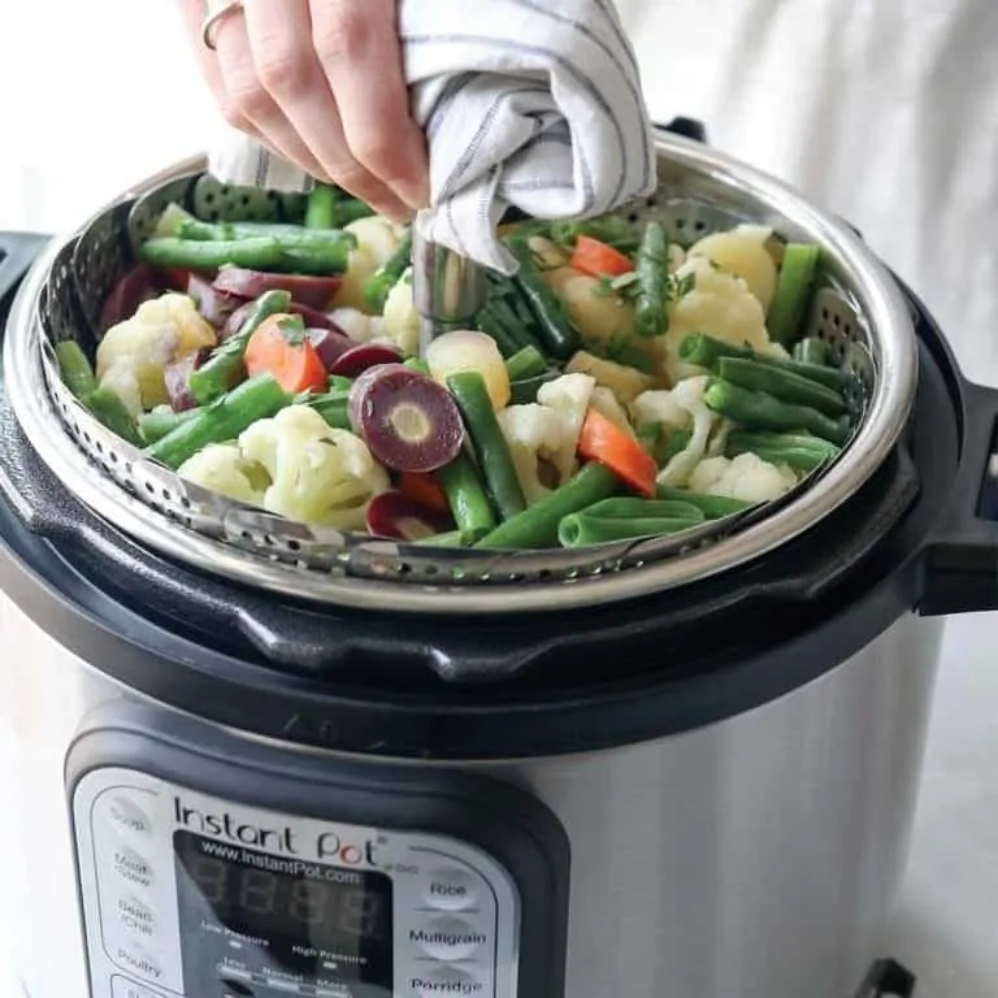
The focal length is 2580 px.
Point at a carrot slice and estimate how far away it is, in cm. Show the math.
Location: (617, 454)
Opposite edges: (584, 422), (654, 487)
Apparent size = √((654 - 584)² + (487 - 422)²) = 96 px
Physical size ≈ 2.6 cm
Distance = focal length × physical size / apparent size = 2580 × 2.6 / 96 = 69.9 cm
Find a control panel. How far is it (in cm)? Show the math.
Location: (282, 903)
Opposite edges: (79, 872), (520, 934)
Apparent size = √((520 - 79)² + (934 - 872)²) = 445 px
Physical size ≈ 11.2 cm
Distance = focal length × physical size / apparent size = 2580 × 11.2 / 445 = 64.9 cm
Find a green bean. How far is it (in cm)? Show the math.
Location: (289, 238)
Opposite edges: (174, 225), (348, 254)
Apparent size = √((348 - 174)² + (254 - 225)²) = 176 px
Physical size ≈ 5.3 cm
Distance = focal length × physical size / apparent size = 2580 × 5.3 / 176 = 77.7 cm
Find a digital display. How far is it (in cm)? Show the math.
Location: (286, 912)
Opposite edges: (177, 871), (390, 949)
Apparent size = √((390 - 177)² + (949 - 871)²) = 227 px
Physical size ≈ 5.7 cm
Distance = focal length × physical size / apparent size = 2580 × 5.7 / 227 = 64.8 cm
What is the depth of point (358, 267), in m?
0.786
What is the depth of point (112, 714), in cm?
64.7
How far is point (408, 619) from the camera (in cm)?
63.4
